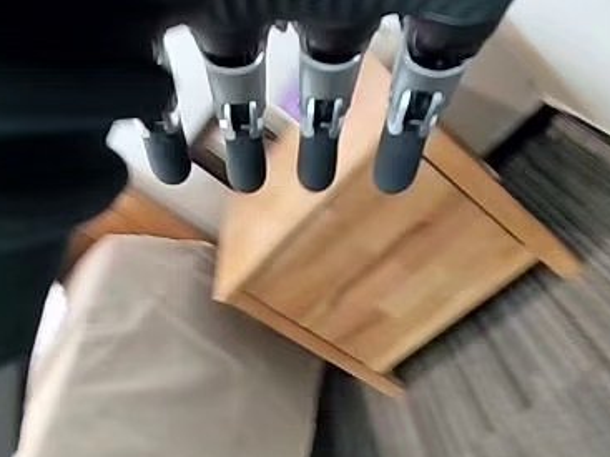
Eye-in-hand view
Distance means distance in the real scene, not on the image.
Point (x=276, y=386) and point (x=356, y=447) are 19.7 centimetres apart.
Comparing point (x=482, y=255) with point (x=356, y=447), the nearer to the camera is point (x=482, y=255).
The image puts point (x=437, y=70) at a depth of 13.3 centimetres.
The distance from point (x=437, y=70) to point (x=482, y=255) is 67.8 centimetres.
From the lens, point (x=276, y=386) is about 84.6 centimetres away.
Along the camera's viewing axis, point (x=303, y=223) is 71.2 centimetres out.
